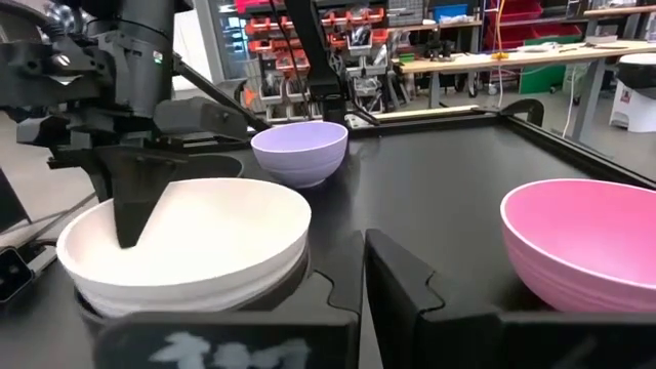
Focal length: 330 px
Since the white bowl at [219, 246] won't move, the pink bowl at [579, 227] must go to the left in the image to meet it.
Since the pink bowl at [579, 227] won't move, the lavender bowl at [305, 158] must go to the right in the image to meet it.
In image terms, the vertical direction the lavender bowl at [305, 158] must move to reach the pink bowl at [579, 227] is down.
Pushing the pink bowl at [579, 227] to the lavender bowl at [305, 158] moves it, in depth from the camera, farther
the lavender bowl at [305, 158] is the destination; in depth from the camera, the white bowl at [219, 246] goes farther
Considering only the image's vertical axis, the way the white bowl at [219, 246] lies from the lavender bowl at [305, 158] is down.
